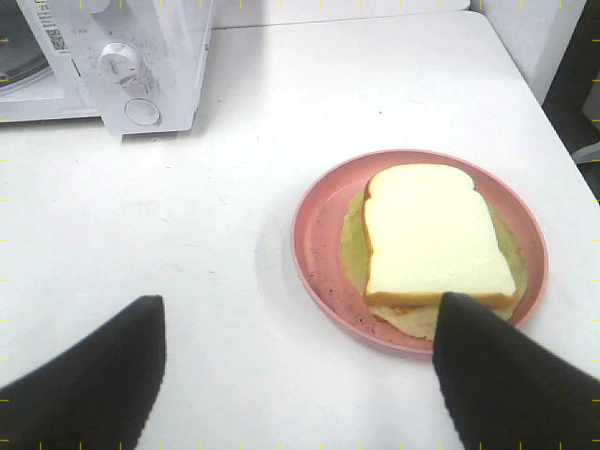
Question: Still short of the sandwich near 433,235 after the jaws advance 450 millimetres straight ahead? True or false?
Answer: false

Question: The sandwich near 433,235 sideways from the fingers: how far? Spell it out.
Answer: right by one hundred ten millimetres

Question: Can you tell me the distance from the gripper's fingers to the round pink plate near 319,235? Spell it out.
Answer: three hundred eleven millimetres

